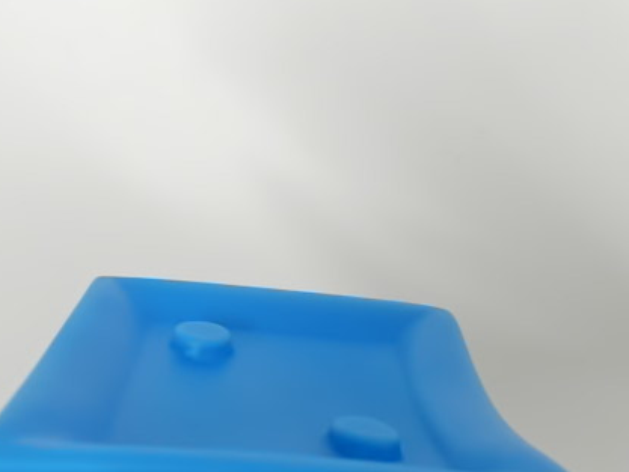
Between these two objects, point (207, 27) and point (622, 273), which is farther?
point (622, 273)

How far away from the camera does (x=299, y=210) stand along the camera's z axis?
0.803 feet

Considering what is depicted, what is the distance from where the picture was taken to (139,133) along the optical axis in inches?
9.31

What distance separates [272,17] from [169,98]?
39 mm

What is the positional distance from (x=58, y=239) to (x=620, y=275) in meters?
0.18

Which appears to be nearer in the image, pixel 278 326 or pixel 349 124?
pixel 278 326

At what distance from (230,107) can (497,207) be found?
90 millimetres

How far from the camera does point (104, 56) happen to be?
0.757 feet

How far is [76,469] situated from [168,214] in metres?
0.18

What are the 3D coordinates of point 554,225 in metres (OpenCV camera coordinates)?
(0.077, -0.003, 0.251)

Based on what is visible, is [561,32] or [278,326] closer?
[278,326]

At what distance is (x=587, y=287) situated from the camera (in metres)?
0.26

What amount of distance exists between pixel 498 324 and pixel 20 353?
0.525 ft

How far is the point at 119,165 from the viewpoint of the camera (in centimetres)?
23.8

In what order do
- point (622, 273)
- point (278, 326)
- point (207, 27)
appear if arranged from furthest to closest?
point (622, 273)
point (207, 27)
point (278, 326)

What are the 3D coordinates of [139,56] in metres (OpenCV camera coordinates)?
(-0.053, -0.054, 0.231)

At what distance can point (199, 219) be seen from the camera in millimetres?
244

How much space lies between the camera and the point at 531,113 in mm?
242

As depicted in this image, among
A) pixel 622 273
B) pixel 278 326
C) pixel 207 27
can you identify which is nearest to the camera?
pixel 278 326

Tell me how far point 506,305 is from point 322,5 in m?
0.11

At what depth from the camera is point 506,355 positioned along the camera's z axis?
0.26m

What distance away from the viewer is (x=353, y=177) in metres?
0.24

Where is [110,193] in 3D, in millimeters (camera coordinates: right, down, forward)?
(-64, -13, 240)
